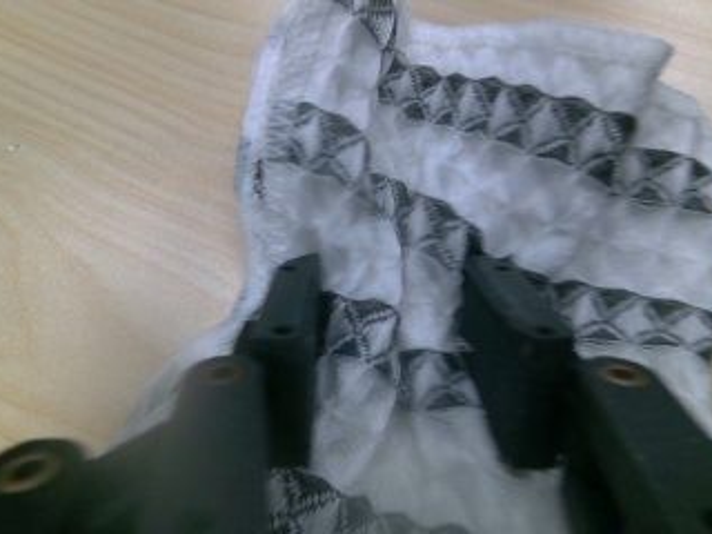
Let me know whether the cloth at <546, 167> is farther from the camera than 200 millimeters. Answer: No.
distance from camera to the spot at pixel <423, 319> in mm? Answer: 95 millimeters.
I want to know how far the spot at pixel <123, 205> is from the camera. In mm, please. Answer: 128 millimeters.
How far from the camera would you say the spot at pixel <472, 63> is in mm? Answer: 117 millimeters.
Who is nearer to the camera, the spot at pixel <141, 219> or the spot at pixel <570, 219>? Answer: The spot at pixel <570, 219>.
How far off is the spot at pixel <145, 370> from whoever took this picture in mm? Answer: 108 millimeters.
